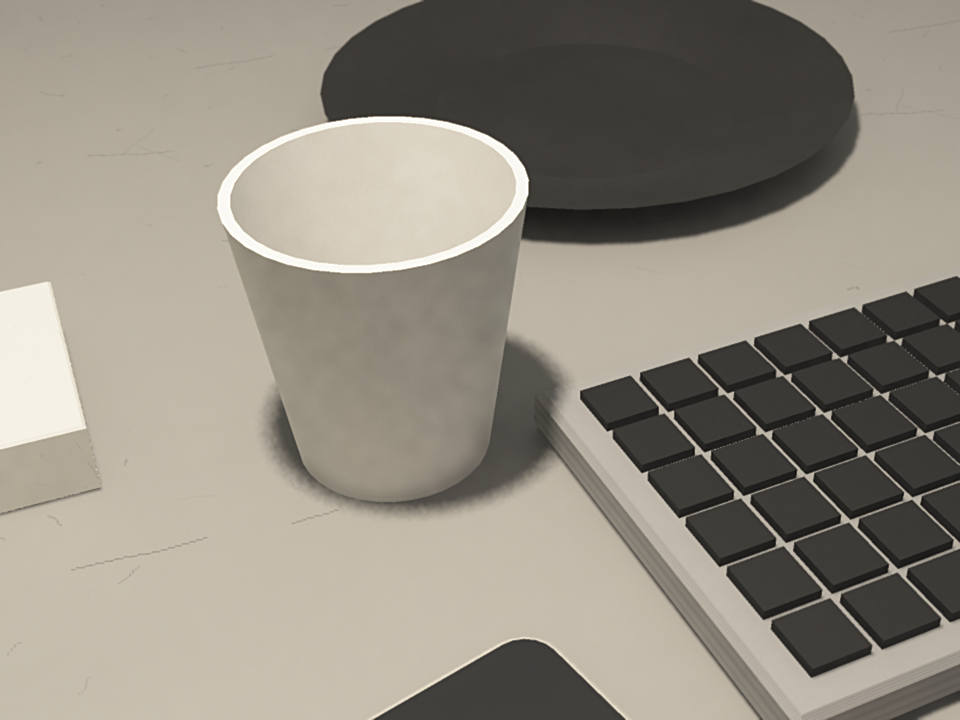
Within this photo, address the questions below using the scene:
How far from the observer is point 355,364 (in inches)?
13.54

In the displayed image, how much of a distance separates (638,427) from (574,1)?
30.3 centimetres

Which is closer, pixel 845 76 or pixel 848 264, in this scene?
pixel 848 264

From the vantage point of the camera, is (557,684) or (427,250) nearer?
(557,684)

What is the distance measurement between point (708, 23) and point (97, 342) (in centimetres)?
30.3

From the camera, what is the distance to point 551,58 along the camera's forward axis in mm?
596

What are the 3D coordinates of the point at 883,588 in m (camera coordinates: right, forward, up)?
(0.094, 0.327, -0.053)

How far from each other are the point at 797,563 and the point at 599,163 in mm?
225

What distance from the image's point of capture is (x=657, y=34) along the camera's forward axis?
60.4cm

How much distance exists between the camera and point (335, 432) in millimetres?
365

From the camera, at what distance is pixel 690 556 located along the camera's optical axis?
34.1 cm

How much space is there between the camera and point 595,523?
0.372 metres

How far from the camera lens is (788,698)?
0.306 meters

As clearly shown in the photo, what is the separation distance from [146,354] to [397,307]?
138 mm

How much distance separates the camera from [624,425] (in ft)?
1.253

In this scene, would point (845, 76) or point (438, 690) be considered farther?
point (845, 76)

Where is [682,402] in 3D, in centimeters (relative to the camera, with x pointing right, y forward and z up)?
(5.6, 38.6, -1.2)

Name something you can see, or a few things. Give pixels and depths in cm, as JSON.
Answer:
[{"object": "cup", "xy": [381, 331], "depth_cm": 33.6}]
